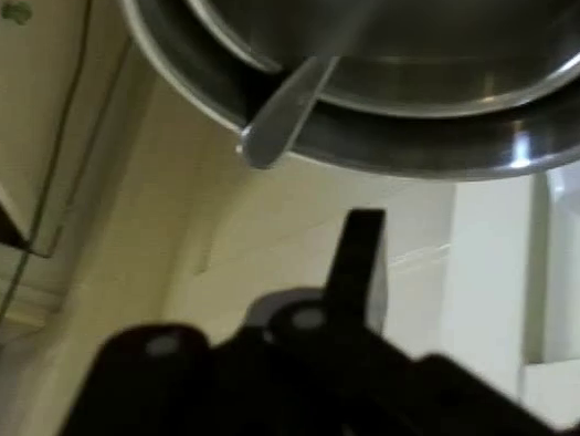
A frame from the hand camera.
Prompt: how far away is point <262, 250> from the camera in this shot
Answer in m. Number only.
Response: 1.191

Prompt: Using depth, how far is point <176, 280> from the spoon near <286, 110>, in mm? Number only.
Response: 1119

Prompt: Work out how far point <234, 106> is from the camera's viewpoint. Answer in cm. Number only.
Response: 29.5

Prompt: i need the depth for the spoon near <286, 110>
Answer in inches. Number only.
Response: 11.2

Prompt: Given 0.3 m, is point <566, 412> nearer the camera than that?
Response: nope

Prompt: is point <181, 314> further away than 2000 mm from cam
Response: nope

